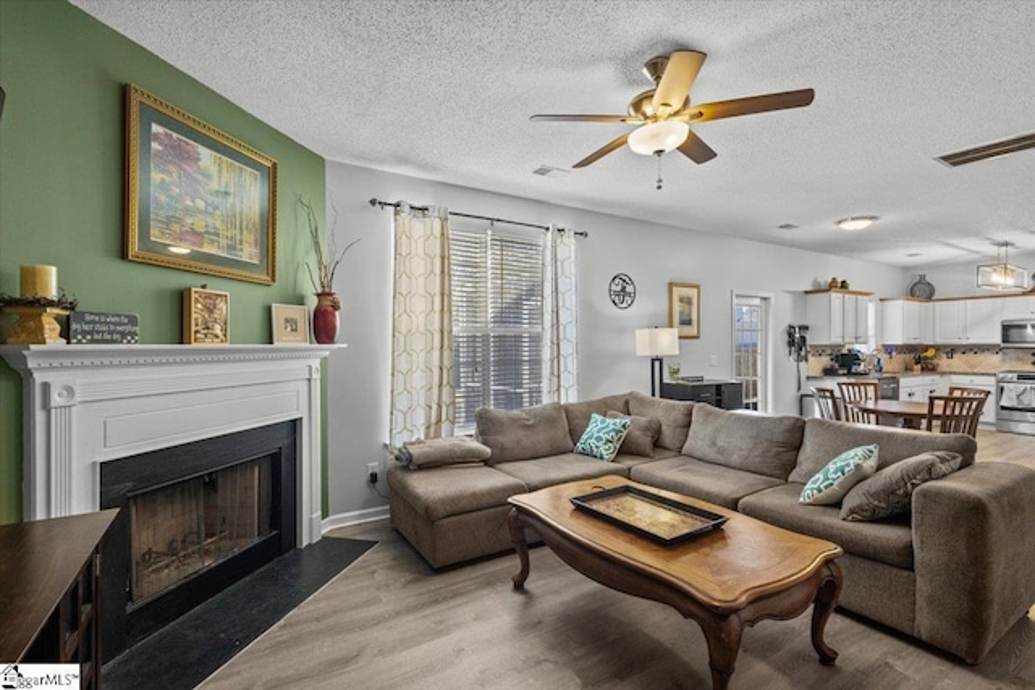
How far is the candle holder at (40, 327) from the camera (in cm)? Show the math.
Edge pixels: (4, 312), (68, 313)
Physical span ≈ 23.7 cm
Apparent span = sqrt((68 - 4)^2 + (313 - 312)^2) = 64 px
Focal length ≈ 490 px
Distance = focal length * physical span / apparent span = 490 * 23.7 / 64 = 181.5 cm
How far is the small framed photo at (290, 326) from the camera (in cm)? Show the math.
Edge pixels: (290, 304), (290, 344)
Physical span ≈ 26.9 cm
Apparent span = 344 - 304 = 40 px
Distance = focal length * physical span / apparent span = 490 * 26.9 / 40 = 329.5 cm
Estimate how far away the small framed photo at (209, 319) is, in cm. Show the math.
Edge pixels: (205, 287), (205, 344)
Physical span ≈ 30.5 cm
Apparent span = 344 - 287 = 57 px
Distance = focal length * physical span / apparent span = 490 * 30.5 / 57 = 262.2 cm
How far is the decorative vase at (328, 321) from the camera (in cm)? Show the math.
Edge pixels: (328, 291), (324, 344)
Physical span ≈ 37.6 cm
Apparent span = sqrt((328 - 324)^2 + (344 - 291)^2) = 53 px
Distance = focal length * physical span / apparent span = 490 * 37.6 / 53 = 347.6 cm
